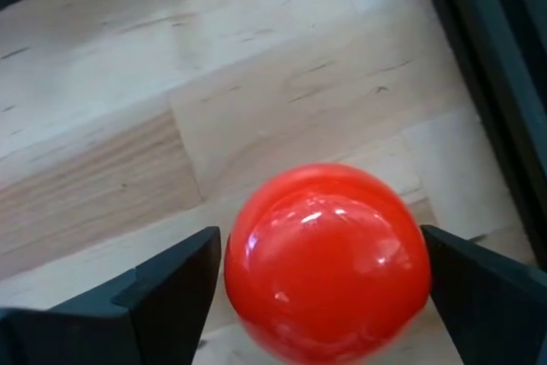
The glossy red ball-shaped toy fruit seen at (326,261) is located 3.0 centimetres from the end effector's fingertips.
